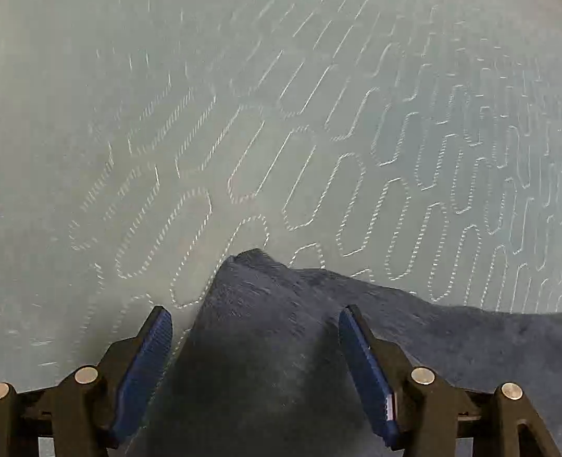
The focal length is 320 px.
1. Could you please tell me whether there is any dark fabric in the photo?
Yes, there is a piece of dark fabric in the lower part of the photo.
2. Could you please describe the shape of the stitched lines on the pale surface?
The stitched lines form long, wavy loops that wind back and forth.
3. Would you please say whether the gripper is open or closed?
It is open.
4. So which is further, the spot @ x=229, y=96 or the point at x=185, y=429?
It's the spot @ x=229, y=96.
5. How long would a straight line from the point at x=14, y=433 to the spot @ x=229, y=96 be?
14cm
